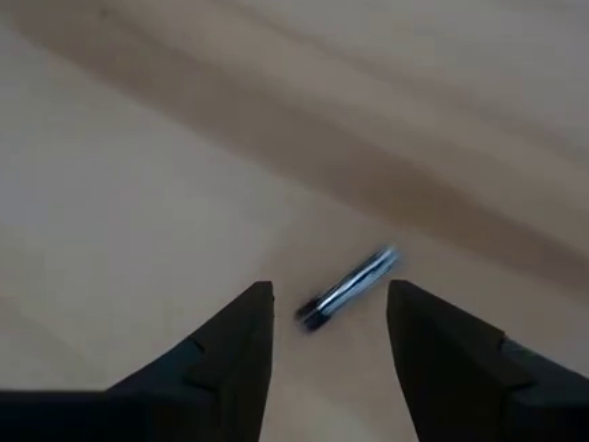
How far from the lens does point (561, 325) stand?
146mm

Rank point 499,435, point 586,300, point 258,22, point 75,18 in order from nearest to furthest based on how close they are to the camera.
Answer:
point 499,435
point 586,300
point 258,22
point 75,18

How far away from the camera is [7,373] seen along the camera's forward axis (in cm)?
21.0

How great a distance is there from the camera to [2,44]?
0.20m

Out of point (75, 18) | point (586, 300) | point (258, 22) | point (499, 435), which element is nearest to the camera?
point (499, 435)

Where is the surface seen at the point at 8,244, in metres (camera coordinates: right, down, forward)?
(-0.134, 0.011, 0.204)

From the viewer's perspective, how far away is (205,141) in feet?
0.57

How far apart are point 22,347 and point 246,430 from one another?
0.600 feet

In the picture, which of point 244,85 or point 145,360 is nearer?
point 244,85

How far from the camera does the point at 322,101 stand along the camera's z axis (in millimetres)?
161

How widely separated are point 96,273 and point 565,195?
18.3cm

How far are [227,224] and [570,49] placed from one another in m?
0.13

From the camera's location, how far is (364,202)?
0.524 feet

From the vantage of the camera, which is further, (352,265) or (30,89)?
(30,89)

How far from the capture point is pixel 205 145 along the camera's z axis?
0.571 feet

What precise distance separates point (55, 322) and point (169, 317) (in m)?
0.06

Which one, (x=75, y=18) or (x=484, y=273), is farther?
(x=75, y=18)

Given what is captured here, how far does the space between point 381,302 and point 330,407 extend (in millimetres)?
46

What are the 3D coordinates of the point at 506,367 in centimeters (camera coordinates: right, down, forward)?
(3.0, 2.1, 6.3)

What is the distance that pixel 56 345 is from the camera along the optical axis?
201 mm

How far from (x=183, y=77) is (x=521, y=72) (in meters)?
0.12

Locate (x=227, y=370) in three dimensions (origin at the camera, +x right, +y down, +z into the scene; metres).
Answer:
(-0.010, 0.021, 0.062)

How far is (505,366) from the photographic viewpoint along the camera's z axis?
0.209ft
